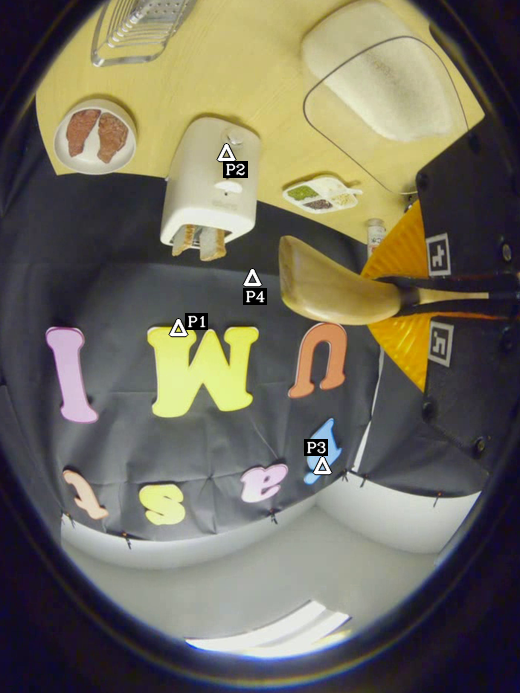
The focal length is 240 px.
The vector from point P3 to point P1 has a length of 1.025 m.
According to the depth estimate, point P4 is 0.660 m from the camera.
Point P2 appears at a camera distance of 0.242 m.
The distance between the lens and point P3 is 1.095 m.
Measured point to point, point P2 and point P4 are 0.424 m apart.
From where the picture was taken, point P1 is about 0.599 m away.
